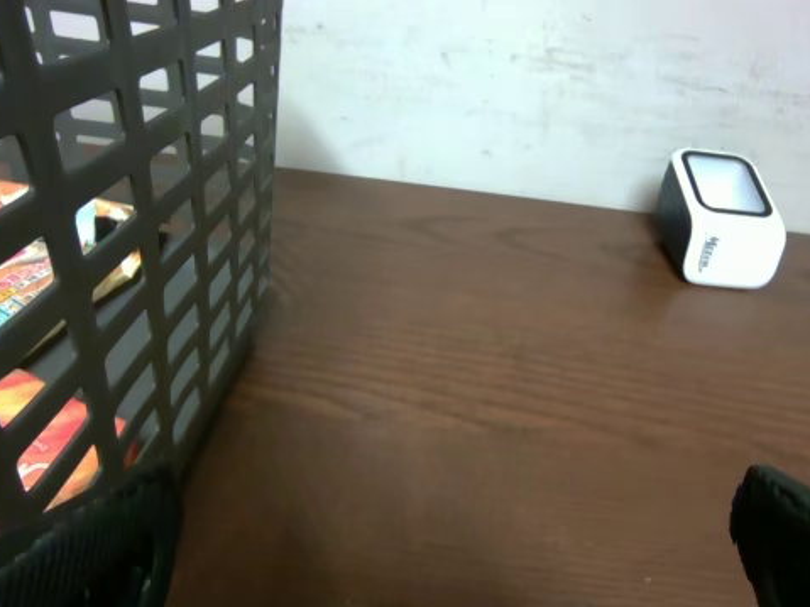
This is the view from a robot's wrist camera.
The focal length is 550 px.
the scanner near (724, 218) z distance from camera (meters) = 0.46
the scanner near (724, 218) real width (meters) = 0.12
